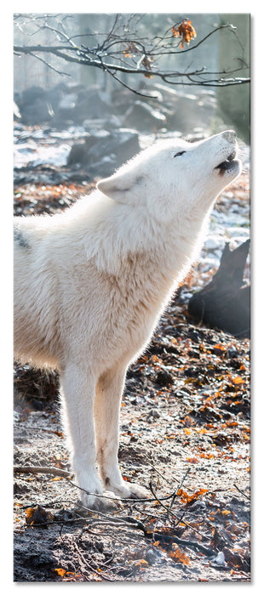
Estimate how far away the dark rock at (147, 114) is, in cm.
446.1
